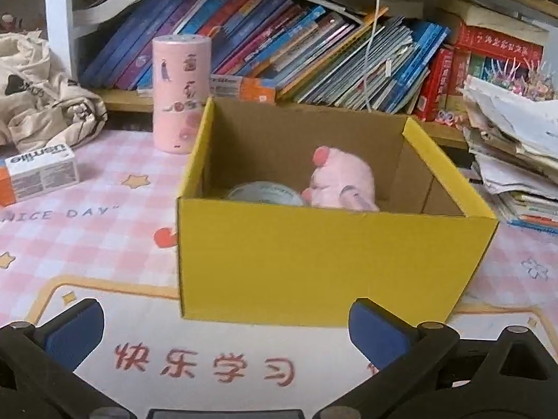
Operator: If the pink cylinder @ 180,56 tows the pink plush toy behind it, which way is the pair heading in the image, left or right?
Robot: left
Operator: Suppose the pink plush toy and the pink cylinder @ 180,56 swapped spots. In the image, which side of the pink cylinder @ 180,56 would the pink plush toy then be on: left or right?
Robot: left
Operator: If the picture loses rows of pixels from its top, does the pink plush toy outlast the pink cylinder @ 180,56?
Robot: yes
